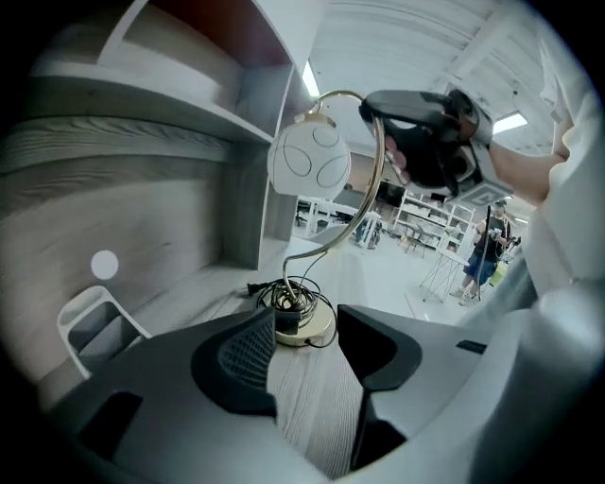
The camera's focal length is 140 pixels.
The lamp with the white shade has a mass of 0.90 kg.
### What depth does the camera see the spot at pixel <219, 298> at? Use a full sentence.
Relative to the camera, the spot at pixel <219, 298> sits at a depth of 256 mm.

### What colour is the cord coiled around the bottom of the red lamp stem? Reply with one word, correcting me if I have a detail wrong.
Gold

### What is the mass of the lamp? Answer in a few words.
0.90 kg

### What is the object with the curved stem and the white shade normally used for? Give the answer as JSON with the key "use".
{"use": "giving light"}

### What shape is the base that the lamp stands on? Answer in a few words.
Round and flat

